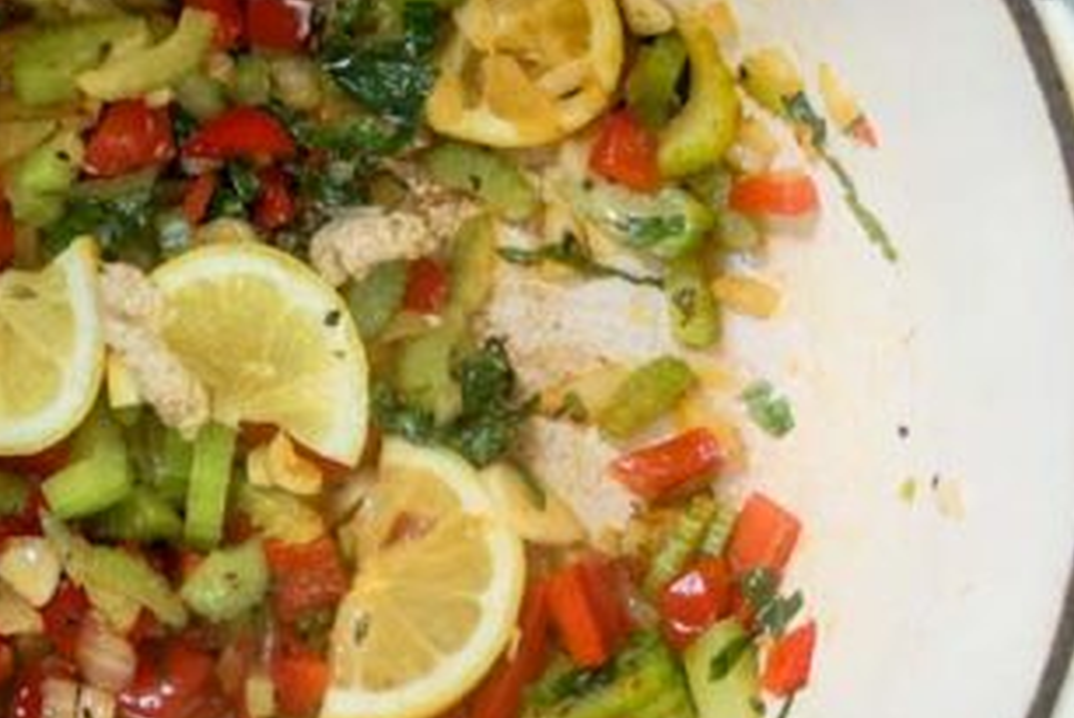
Input: Could you work out the distance between the lemon slice at 421,597 and the chopped celery at 701,110? Roughly is fine. Write numbers in words.
Output: Nine centimetres.
